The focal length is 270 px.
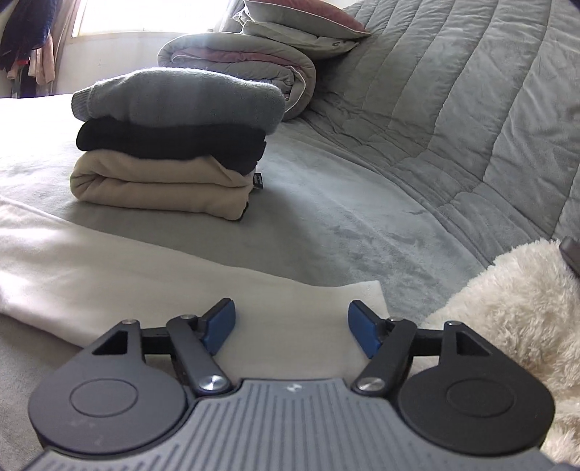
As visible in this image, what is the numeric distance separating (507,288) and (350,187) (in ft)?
0.846

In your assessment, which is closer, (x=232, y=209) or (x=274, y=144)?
(x=232, y=209)

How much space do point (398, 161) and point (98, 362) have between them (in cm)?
47.9

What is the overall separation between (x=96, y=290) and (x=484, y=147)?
1.536ft

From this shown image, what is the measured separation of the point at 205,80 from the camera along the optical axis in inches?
7.46

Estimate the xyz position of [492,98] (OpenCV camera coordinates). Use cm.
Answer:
(31.6, -22.5, 29.1)

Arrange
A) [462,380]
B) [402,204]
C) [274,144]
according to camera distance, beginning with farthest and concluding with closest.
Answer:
[274,144], [402,204], [462,380]

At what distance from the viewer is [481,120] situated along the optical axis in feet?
1.023

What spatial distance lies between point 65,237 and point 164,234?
83mm

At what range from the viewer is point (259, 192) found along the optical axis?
0.299m

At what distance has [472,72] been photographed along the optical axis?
0.325 m

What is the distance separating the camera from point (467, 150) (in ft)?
1.104

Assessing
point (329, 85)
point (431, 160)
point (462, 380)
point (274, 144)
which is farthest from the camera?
point (329, 85)

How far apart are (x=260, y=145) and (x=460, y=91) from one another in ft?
1.284

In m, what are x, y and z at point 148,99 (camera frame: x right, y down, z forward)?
(-0.122, -0.120, 0.182)

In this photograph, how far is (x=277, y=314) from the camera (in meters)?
0.142

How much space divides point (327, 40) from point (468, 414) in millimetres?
972

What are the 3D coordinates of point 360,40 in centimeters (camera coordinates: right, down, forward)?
(23.3, -67.7, 70.5)

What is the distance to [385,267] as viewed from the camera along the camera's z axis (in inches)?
8.91

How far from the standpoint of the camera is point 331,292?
0.540ft

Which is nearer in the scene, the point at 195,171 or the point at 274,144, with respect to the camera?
the point at 195,171

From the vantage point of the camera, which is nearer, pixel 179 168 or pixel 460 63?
pixel 179 168

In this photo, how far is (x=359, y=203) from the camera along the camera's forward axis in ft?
1.033
